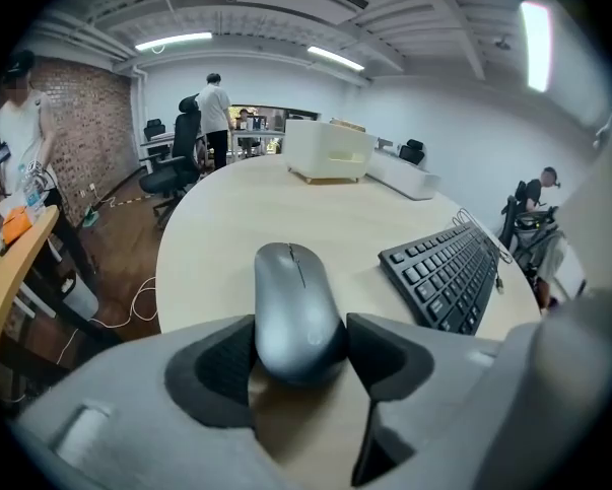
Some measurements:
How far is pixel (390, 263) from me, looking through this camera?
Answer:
approximately 0.13m
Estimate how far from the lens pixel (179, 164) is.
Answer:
approximately 0.98m
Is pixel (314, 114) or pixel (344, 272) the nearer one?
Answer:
pixel (344, 272)
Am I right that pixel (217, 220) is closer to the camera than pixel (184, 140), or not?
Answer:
yep
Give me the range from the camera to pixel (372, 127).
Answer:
approximately 3.08m
